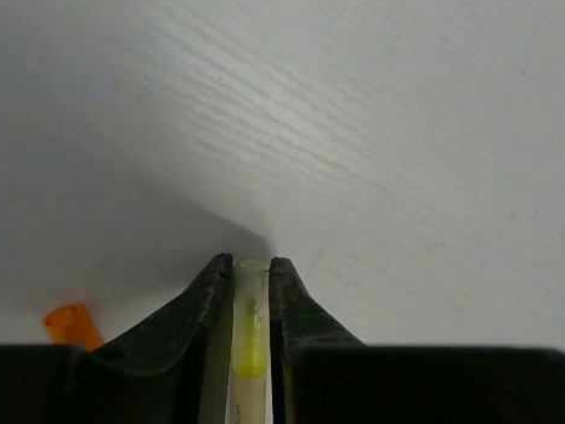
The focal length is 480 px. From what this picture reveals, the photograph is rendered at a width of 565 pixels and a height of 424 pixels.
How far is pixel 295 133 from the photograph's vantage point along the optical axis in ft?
0.47

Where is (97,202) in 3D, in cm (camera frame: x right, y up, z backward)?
(-5.1, 0.3, -12.9)

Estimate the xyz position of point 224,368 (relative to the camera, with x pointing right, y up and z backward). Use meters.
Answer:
(-0.014, -0.037, -0.113)

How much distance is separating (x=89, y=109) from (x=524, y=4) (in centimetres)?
13.8

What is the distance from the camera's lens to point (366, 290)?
0.17 m

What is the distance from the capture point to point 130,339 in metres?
0.08

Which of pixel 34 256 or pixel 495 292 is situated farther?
pixel 495 292

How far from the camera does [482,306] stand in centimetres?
19.6

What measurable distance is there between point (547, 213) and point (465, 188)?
45 millimetres

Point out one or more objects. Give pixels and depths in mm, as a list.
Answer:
- tabletop [439,101]: 156 mm
- orange cap [71,323]: 134 mm
- yellow pen [249,337]: 149 mm

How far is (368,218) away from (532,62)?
77mm

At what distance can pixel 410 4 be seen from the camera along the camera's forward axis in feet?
0.46

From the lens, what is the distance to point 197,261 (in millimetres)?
145

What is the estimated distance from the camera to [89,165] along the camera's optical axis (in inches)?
4.93

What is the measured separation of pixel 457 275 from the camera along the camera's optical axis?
7.29 inches

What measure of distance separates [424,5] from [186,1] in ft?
0.23

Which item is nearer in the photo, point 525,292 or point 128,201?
point 128,201

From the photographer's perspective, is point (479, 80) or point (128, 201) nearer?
point (128, 201)
